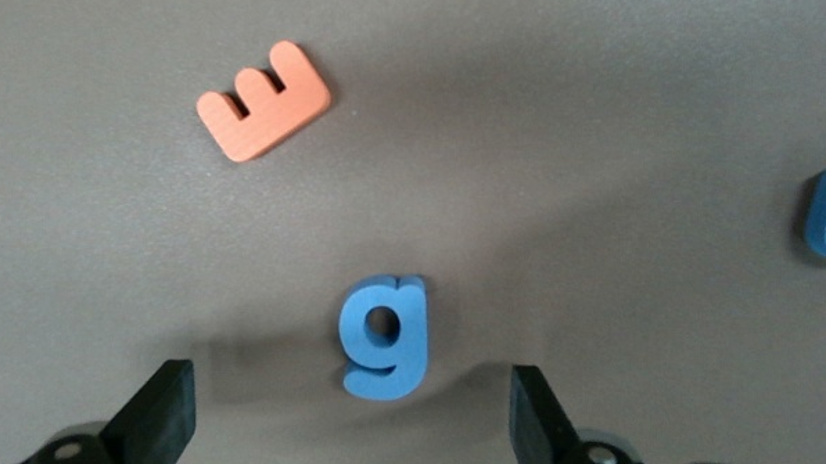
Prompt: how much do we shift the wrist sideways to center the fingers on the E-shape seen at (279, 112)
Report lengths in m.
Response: 0.018 metres to the left, approximately.

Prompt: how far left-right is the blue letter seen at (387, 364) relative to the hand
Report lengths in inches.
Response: 0.4 inches to the right.

